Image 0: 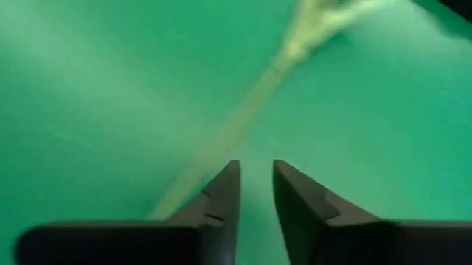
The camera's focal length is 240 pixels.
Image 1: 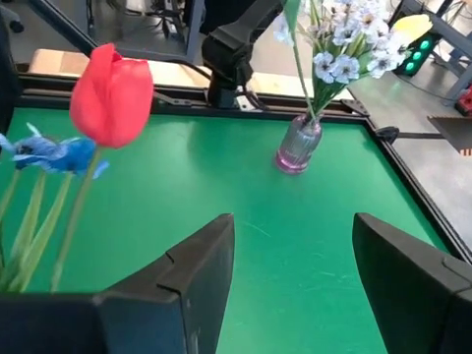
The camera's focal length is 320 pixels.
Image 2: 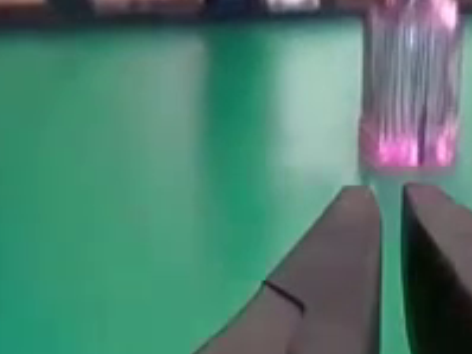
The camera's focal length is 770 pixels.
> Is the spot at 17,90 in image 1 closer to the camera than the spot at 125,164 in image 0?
no
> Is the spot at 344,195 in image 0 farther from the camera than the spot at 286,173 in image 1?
no
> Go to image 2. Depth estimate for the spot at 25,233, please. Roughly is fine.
~448 mm
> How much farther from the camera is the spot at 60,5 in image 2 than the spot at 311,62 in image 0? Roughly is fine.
564 mm
